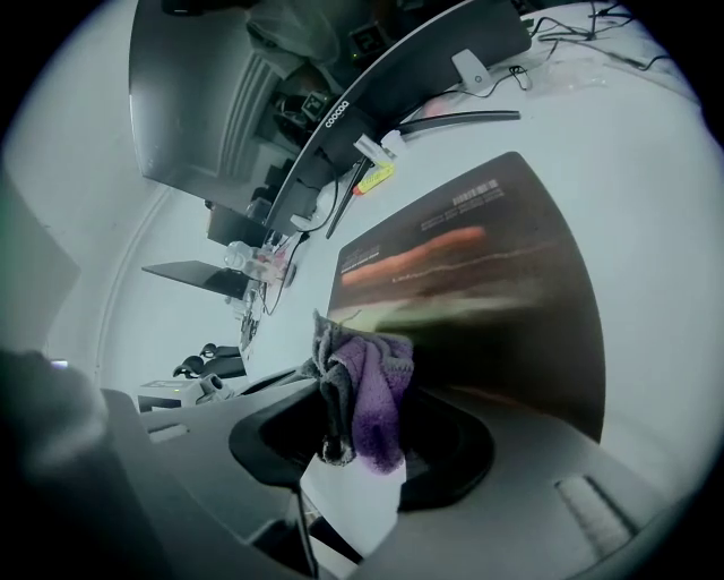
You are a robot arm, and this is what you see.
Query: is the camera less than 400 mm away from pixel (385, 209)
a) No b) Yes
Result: b)
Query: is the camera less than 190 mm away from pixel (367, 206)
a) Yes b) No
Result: b)
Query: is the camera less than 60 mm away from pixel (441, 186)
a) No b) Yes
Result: a)
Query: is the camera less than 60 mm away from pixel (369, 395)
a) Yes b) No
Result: b)
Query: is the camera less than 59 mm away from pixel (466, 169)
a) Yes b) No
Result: b)
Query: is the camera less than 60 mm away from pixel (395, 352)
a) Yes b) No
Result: b)
